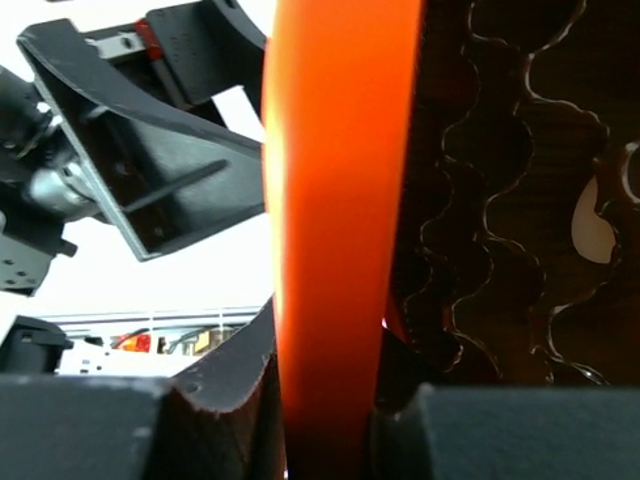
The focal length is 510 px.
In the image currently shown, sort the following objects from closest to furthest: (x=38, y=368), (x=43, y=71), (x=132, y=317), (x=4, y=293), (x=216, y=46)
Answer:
(x=43, y=71), (x=216, y=46), (x=4, y=293), (x=38, y=368), (x=132, y=317)

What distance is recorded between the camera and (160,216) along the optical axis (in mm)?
220

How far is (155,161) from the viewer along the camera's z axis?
0.209 meters

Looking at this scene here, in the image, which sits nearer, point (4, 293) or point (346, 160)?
point (346, 160)

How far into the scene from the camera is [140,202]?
0.212 m

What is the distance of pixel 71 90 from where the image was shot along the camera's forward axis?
0.200 meters

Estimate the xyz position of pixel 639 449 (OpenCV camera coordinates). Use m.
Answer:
(0.020, 0.013, 0.032)

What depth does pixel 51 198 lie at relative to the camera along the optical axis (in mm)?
300

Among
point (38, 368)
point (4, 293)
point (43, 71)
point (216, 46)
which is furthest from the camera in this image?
point (38, 368)

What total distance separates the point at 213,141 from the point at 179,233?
5.0 cm

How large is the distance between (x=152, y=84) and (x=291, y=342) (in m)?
0.233

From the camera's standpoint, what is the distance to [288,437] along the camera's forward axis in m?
0.074

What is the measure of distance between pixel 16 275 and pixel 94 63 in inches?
7.70

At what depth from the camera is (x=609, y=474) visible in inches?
1.23

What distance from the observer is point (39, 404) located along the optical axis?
0.111ft

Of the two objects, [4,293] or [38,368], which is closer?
[4,293]

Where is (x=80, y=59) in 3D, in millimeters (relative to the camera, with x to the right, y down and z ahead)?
(-94, -71, 198)

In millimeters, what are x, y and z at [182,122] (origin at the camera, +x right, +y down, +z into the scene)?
(-53, -45, 196)

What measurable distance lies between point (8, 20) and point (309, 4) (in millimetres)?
714

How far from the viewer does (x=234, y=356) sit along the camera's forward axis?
3.40 inches

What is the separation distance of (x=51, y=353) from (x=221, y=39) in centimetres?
39.8

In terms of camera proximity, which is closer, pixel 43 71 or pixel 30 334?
pixel 43 71
